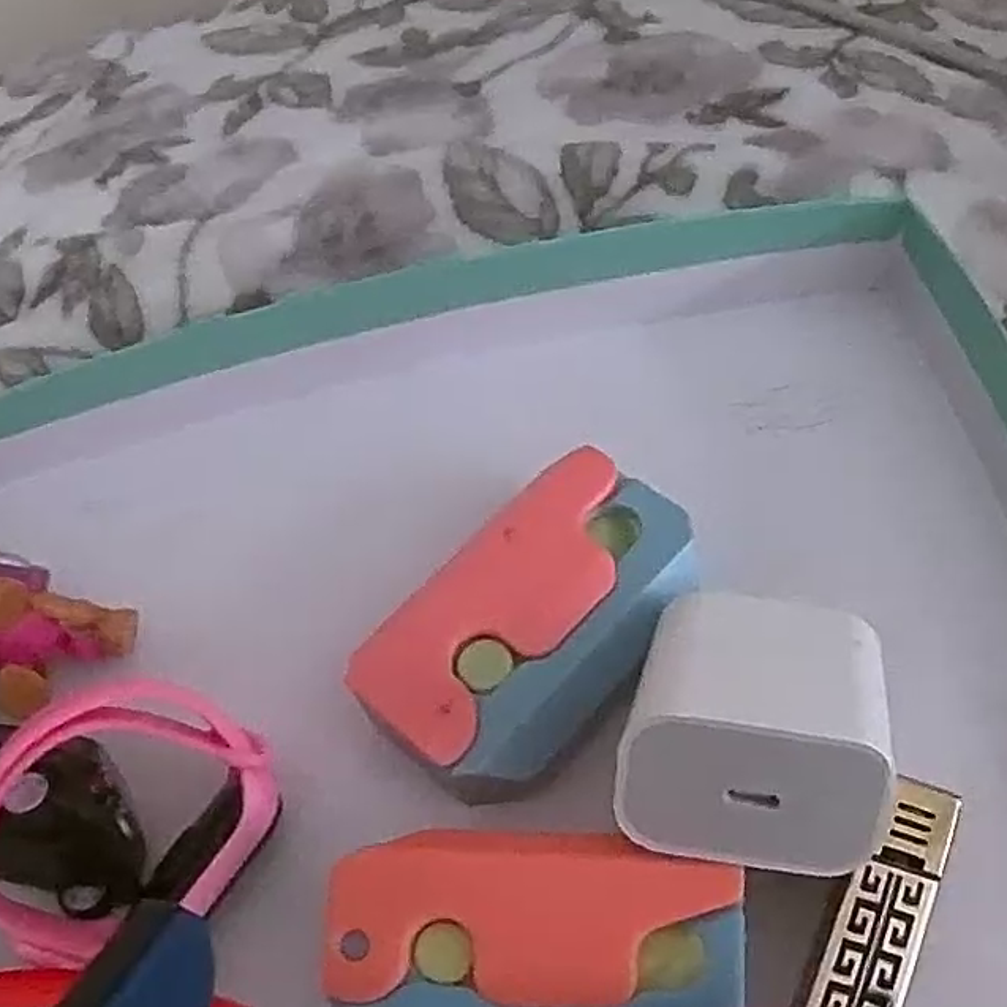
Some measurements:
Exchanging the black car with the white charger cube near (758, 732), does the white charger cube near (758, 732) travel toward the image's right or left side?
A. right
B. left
B. left
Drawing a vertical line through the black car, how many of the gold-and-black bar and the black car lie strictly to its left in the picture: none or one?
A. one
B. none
B. none
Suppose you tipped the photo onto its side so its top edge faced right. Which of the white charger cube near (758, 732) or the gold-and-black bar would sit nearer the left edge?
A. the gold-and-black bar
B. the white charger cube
A. the gold-and-black bar
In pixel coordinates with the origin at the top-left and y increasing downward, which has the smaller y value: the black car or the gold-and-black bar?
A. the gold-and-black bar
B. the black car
B. the black car
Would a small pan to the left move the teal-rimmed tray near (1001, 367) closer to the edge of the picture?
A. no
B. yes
B. yes
